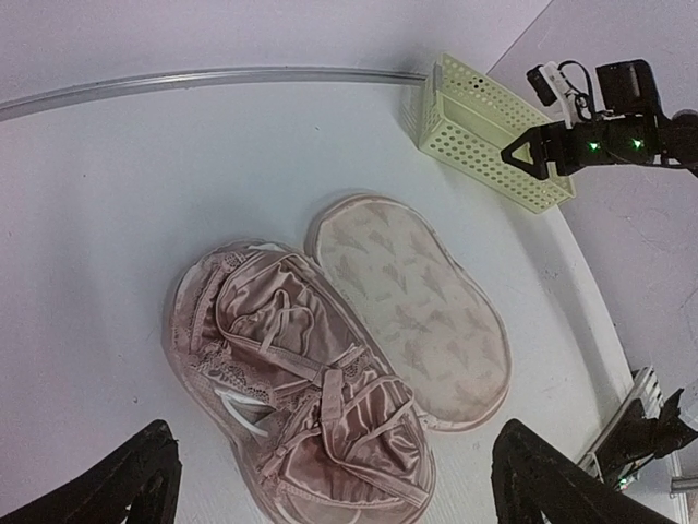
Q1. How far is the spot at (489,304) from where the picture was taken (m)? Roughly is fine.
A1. Estimated at 0.47 meters.

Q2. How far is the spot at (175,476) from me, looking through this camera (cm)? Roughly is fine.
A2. 9 centimeters, roughly.

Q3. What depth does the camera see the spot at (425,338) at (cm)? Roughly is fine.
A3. I'd say 41 centimeters.

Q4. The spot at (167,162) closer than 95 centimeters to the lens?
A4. Yes.

